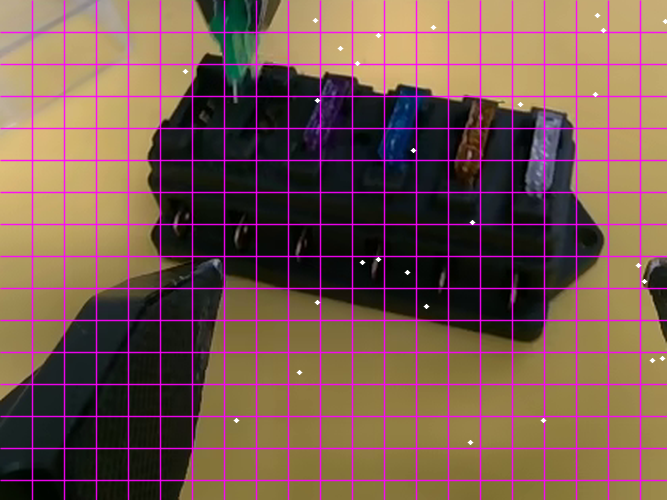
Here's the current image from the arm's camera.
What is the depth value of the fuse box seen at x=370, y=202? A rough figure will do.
0.14 meters
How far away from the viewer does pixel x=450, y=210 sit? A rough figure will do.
0.14 meters
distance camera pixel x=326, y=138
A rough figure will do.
0.15 meters
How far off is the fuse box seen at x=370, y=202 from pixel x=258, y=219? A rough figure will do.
0.03 meters
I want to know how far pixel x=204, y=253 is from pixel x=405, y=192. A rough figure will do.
0.06 meters
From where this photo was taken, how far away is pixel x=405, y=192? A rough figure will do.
0.14 meters
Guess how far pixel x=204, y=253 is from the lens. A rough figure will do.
0.16 meters
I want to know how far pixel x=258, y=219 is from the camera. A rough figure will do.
0.16 meters
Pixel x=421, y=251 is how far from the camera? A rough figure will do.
0.14 meters
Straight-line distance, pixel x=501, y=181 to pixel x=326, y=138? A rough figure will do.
0.04 meters
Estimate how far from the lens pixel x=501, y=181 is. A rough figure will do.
0.14 meters
